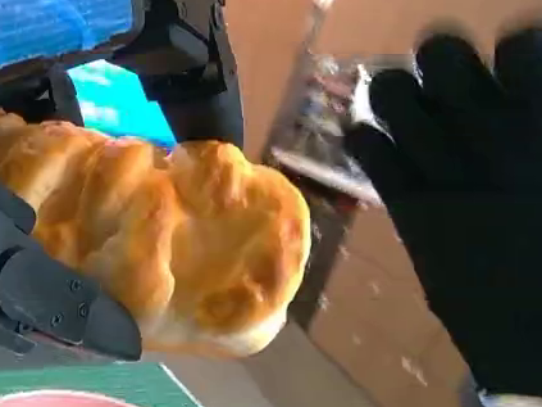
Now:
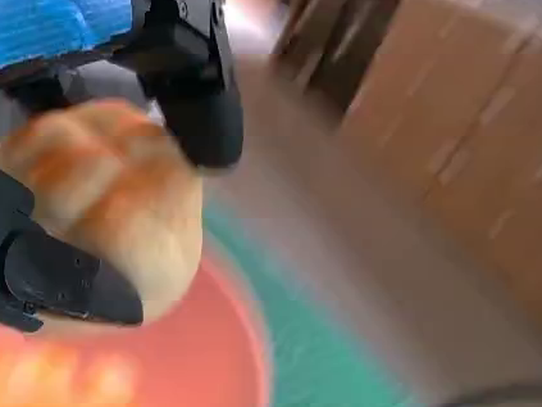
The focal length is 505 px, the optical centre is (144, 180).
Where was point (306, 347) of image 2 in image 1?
out of view
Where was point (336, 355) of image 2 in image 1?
out of view
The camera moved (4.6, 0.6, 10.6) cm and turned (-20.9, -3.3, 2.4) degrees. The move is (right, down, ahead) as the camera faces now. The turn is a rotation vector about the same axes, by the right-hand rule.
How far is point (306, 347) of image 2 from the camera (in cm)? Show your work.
Match in image 1: out of view, so can't triangulate
Depth ≈ 34.1 cm
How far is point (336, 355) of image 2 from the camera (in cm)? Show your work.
Match in image 1: out of view, so can't triangulate
Depth ≈ 34.0 cm
